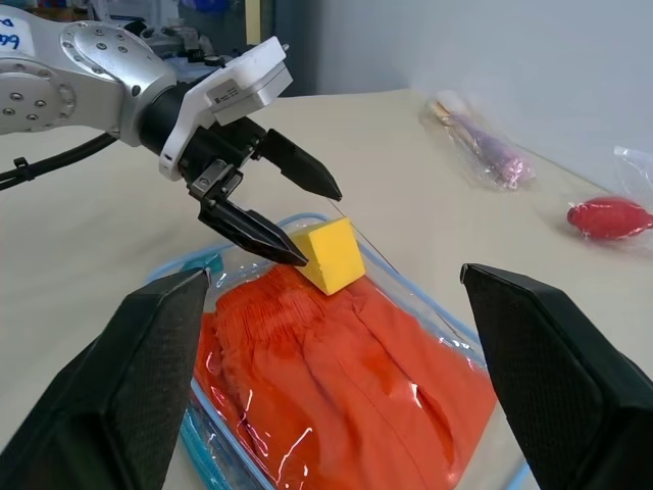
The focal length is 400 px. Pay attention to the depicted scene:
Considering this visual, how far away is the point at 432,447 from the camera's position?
232 mm

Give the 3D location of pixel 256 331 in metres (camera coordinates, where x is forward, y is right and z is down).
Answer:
(0.267, -0.042, 0.057)

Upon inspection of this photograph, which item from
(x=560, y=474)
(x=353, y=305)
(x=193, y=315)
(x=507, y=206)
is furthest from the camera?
(x=507, y=206)

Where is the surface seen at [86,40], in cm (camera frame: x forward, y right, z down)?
(23.4, -13.7, -11.9)

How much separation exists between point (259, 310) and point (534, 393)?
0.737ft

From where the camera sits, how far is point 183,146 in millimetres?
239

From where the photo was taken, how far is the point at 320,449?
215 mm

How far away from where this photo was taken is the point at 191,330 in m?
0.088

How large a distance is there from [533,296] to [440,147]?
2.025 ft

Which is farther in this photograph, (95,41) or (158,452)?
(95,41)

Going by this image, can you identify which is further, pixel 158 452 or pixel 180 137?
pixel 180 137

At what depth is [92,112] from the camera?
24.4 cm

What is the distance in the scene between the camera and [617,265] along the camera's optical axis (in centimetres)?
43.0

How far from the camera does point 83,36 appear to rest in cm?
23.4

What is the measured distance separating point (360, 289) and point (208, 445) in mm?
154

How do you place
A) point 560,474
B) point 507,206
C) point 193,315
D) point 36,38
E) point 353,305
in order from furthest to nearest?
point 507,206, point 353,305, point 36,38, point 193,315, point 560,474

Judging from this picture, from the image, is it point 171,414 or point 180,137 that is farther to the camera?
point 180,137

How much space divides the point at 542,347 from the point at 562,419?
11mm

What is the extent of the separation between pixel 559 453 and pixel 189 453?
19.6 centimetres

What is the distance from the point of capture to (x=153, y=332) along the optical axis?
0.220 ft

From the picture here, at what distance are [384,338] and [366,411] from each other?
2.23 inches

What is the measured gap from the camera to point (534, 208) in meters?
0.516

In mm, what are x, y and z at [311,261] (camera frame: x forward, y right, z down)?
(297, -7, 13)
